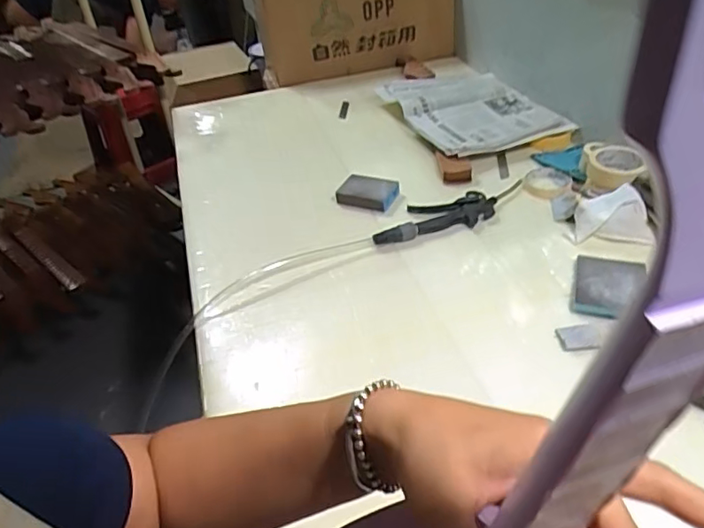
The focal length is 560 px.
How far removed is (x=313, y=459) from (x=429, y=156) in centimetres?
94.8

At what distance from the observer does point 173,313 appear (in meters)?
2.13

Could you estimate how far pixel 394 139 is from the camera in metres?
1.24

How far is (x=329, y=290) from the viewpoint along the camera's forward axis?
85.8cm

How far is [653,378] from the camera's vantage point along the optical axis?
0.13m

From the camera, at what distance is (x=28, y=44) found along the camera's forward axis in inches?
85.67

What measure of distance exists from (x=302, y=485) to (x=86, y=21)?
256.8cm

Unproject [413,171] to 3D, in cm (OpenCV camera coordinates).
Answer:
(12.2, -18.3, 109.9)

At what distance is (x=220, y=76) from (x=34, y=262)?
3.029 ft

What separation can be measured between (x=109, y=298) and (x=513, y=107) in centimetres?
157.2

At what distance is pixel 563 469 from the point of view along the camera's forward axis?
158 millimetres

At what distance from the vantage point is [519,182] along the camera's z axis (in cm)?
100.2

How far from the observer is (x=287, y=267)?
894mm

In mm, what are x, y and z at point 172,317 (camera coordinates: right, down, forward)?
(-669, 200, 2137)

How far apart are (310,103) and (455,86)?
0.38 m

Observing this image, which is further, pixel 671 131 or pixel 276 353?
pixel 276 353

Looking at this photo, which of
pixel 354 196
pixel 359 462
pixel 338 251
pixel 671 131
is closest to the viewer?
pixel 671 131

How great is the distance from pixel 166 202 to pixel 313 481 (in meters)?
2.12

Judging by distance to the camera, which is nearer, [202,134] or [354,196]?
[354,196]

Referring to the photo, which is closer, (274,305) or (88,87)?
(274,305)

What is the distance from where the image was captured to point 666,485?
22.2cm

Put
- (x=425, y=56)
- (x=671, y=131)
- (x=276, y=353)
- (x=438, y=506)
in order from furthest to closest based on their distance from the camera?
(x=425, y=56)
(x=276, y=353)
(x=438, y=506)
(x=671, y=131)

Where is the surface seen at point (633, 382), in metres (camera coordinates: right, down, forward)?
(0.067, 0.028, 0.129)
